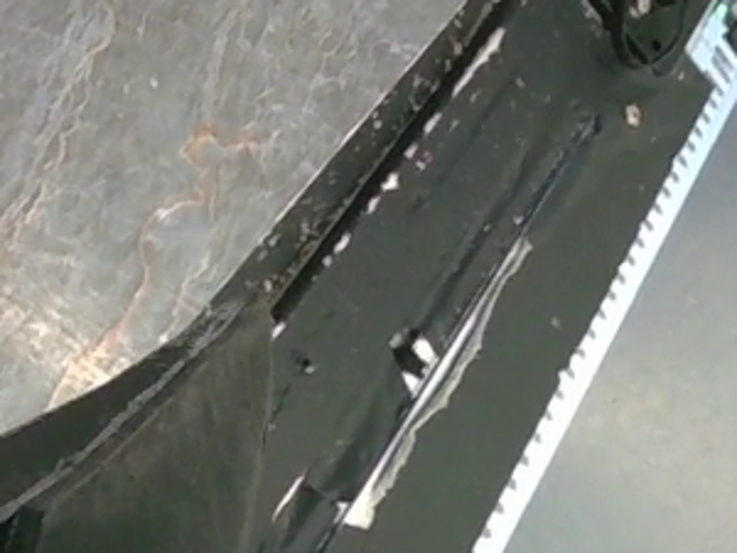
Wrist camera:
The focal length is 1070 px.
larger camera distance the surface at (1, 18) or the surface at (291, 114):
the surface at (291, 114)
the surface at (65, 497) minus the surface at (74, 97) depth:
-26.1 cm
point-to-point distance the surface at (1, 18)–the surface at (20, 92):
2.4 cm
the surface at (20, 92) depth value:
34.0 cm
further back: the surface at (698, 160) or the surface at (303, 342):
the surface at (698, 160)
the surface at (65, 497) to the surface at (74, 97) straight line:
28.0 cm
